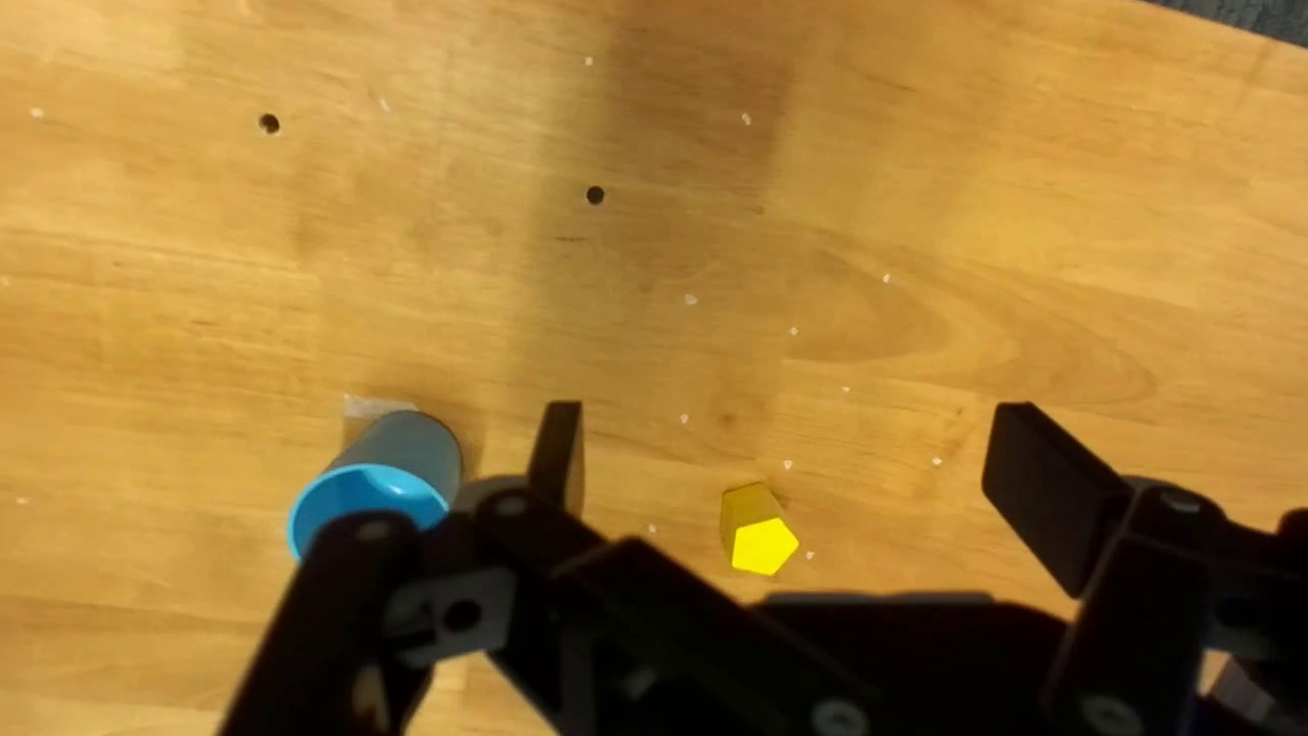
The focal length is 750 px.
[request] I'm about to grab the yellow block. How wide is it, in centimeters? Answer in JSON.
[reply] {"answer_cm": 4.3}
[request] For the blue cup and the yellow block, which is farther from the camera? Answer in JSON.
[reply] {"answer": "yellow block"}
